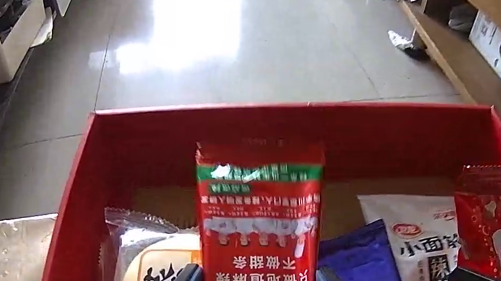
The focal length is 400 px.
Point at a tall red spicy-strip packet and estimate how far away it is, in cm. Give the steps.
Location: (261, 259)
Edges: (201, 262), (316, 262)
Apparent size = 316 - 201 = 115 px
Physical size ≈ 4.2 cm
Depth = focal length * physical size / apparent size = 400 * 4.2 / 115 = 14.6 cm
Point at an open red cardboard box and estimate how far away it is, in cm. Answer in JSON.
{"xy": [289, 127], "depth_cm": 24.9}
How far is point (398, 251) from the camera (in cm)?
22.0
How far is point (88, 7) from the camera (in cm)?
104.5
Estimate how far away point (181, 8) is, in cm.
102.6
